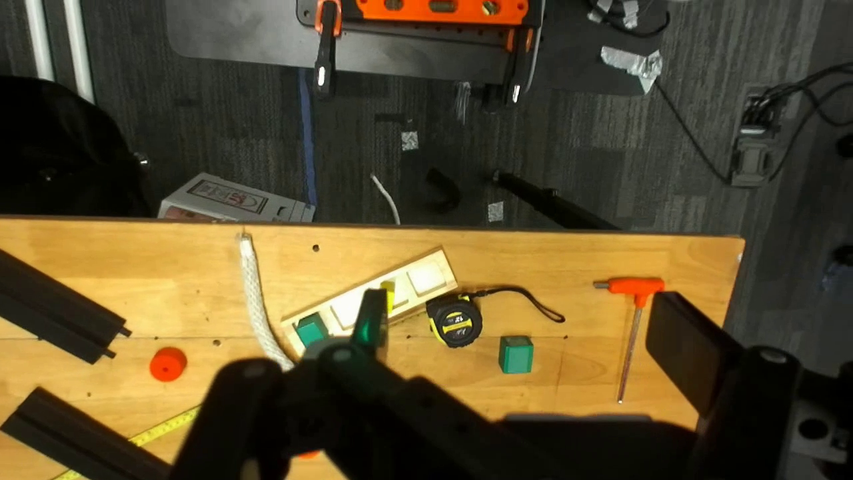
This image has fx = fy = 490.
width of the green block near x=516, y=345	4.3 cm
true distance the green block near x=516, y=345 to the tape measure near x=178, y=417	44.4 cm
the tape measure near x=178, y=417 distance from viewpoint	62.9 cm
